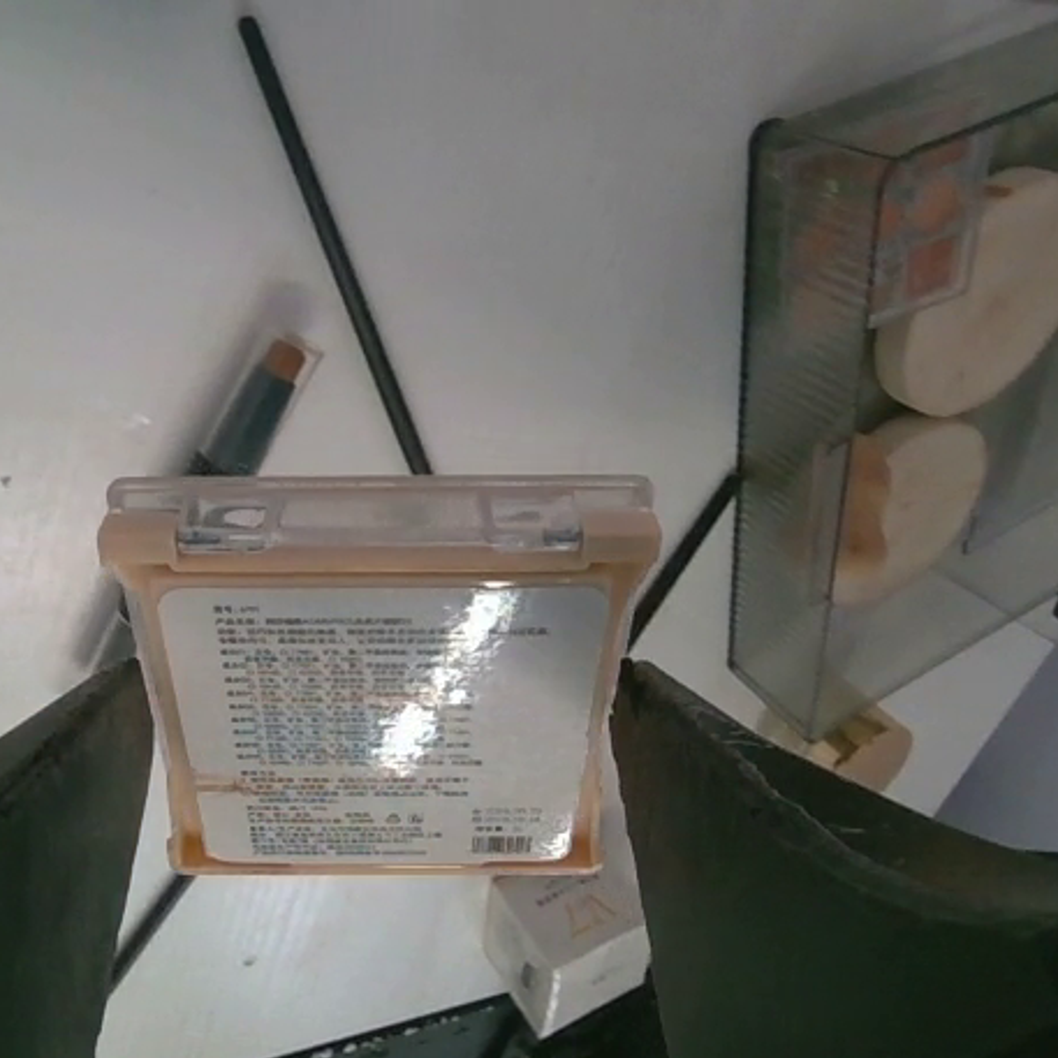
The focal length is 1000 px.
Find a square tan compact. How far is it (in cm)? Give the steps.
Pixel: (376, 619)
Edge pixels: (147, 674), (614, 674)
Apparent span = 614 - 147 = 467 px
True span ≈ 6.4 cm
Distance from the camera = focal length × true span / apparent span = 1000 × 6.4 / 467 = 13.7 cm
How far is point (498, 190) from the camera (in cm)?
25.7
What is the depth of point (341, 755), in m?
0.144
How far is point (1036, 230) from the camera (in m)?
0.344
